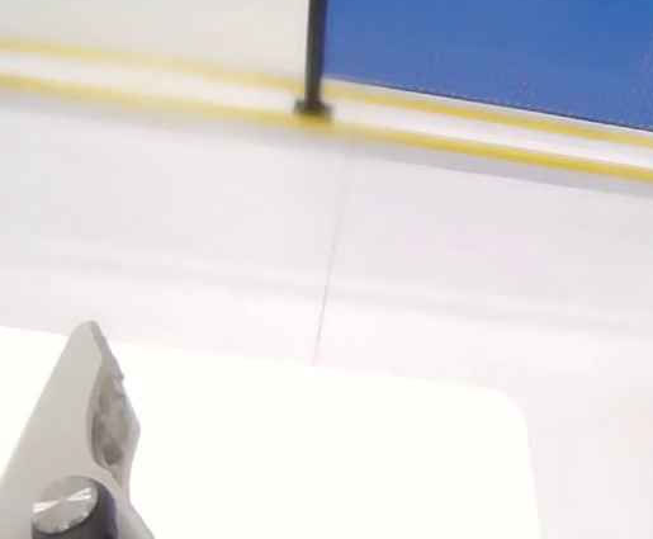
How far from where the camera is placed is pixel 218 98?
2.15 metres

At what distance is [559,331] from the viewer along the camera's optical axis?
1.42 m

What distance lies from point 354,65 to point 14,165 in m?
1.07

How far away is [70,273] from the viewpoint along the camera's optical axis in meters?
1.51

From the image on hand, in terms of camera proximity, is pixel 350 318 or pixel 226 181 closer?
pixel 350 318

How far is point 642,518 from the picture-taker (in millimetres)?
1062

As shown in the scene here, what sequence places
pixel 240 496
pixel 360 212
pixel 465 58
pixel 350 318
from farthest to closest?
pixel 465 58 > pixel 360 212 > pixel 350 318 > pixel 240 496

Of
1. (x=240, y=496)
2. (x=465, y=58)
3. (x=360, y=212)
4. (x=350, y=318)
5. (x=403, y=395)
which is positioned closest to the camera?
(x=240, y=496)

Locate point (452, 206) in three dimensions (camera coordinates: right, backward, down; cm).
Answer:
(36.5, -178.6, -18.9)

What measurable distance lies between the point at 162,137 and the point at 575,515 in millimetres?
1546

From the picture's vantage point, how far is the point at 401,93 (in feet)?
7.07

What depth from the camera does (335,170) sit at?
1876 millimetres

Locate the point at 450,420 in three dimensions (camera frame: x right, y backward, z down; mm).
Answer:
(93, -458, 116)

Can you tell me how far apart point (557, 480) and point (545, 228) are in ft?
2.74

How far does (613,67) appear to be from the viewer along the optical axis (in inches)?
78.15

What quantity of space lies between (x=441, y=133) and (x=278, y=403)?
174.7 centimetres

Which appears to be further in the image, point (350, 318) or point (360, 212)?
point (360, 212)

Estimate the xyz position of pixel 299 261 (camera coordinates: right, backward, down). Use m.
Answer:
(-0.068, -1.568, -0.019)

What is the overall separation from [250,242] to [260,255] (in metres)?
0.06

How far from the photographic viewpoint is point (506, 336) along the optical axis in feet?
4.61

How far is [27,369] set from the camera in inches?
19.02

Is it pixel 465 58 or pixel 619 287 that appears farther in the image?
pixel 465 58

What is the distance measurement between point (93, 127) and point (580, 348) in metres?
1.54
